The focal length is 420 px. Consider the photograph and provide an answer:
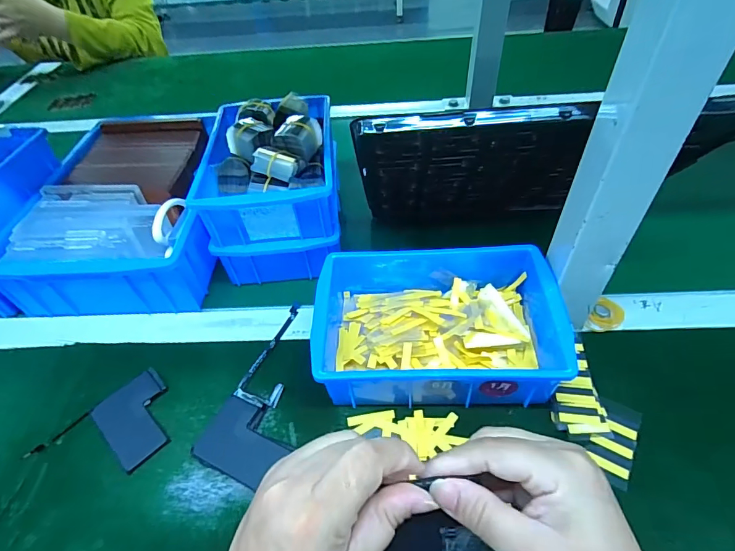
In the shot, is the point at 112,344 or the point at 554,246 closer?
the point at 554,246

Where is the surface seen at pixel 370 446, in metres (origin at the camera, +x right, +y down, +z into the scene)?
(0.002, 0.078, 0.192)

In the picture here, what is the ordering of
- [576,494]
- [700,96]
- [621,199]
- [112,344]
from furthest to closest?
[112,344] → [621,199] → [700,96] → [576,494]

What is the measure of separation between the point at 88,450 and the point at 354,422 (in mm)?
222

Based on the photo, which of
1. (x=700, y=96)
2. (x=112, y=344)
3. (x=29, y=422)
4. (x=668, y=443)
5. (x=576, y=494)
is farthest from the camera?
(x=112, y=344)

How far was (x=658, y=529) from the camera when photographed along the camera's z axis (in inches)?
11.59

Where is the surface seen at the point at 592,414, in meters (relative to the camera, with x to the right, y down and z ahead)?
(0.178, 0.110, 0.335)

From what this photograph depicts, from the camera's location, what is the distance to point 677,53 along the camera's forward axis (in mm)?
219

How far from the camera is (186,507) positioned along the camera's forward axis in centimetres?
31.9

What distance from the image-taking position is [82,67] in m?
0.948

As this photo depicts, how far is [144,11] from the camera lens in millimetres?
1038

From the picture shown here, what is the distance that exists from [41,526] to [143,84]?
83.7cm

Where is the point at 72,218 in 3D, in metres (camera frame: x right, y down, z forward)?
(-0.312, -0.060, 0.447)

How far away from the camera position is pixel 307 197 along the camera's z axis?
389 mm

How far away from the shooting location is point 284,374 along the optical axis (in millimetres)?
393

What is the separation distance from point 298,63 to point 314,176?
0.657m

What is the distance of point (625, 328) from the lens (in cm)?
40.2

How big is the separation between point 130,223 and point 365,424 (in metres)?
0.320

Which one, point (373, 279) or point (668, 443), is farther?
point (373, 279)

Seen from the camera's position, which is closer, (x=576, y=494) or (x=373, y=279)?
(x=576, y=494)

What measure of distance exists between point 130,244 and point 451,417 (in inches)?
14.31

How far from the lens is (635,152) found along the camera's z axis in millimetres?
263
